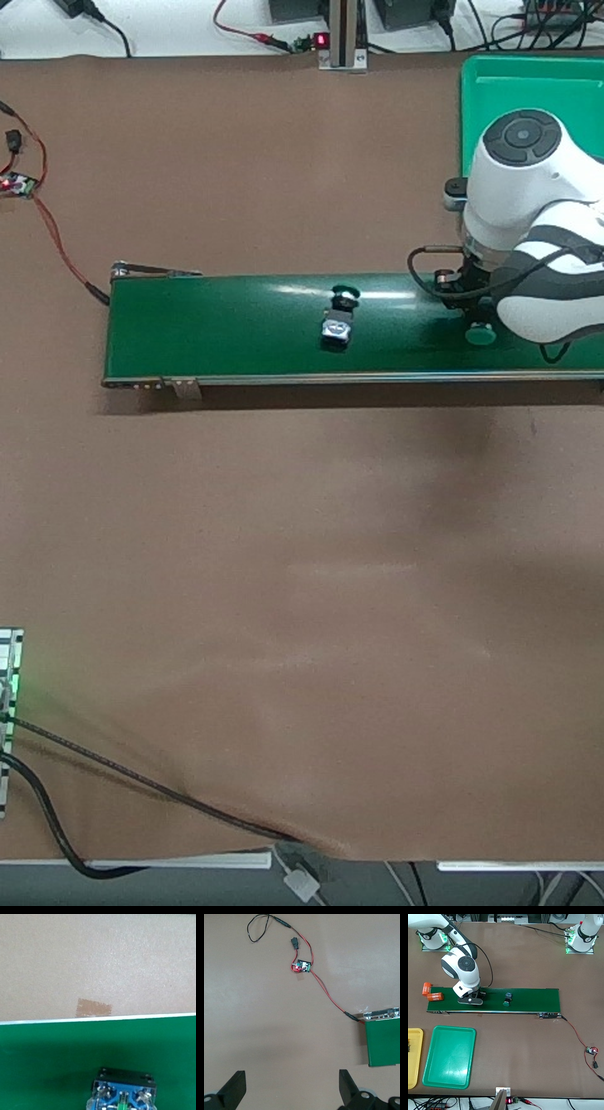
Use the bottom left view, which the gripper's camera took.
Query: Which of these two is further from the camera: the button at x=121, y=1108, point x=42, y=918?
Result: point x=42, y=918
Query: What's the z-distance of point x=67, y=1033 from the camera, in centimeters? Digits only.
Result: 15.4
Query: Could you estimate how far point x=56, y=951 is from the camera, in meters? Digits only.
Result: 0.226
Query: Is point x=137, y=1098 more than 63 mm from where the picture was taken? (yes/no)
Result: Yes
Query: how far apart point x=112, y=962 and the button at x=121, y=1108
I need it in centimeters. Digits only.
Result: 13.0
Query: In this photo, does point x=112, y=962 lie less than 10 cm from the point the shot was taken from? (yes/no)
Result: No
